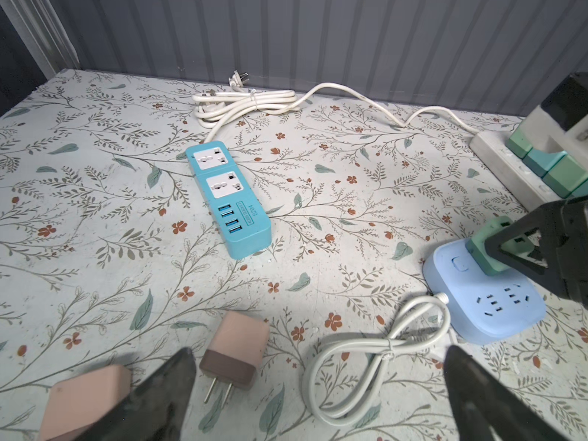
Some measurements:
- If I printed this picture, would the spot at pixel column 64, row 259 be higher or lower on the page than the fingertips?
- In the picture, the spot at pixel column 64, row 259 appears higher than the fingertips.
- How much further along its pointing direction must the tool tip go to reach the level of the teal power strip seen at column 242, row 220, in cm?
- 17.6 cm along the approach axis.
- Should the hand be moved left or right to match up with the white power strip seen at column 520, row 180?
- The answer is right.
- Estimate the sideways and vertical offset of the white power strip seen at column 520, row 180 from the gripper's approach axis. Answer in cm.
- The gripper should go 31.6 cm right and 3.7 cm down.
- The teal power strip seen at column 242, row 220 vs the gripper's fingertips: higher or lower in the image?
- In the image, the teal power strip seen at column 242, row 220 appears higher than the gripper's fingertips.
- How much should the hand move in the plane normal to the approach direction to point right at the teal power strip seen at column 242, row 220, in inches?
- The alignment correction needed for the teal power strip seen at column 242, row 220 in the gripper's own frame is 3.1 in left and 1.3 in down.
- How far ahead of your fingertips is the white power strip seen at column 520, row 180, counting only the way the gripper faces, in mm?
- Around 306 mm forward.
